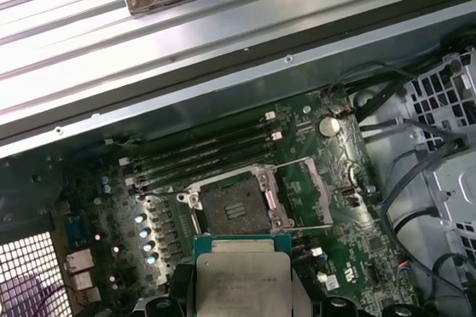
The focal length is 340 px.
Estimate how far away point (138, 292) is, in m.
0.329
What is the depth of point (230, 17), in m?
0.373
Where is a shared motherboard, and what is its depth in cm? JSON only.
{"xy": [278, 168], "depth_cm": 33.6}
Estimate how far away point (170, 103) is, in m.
0.195
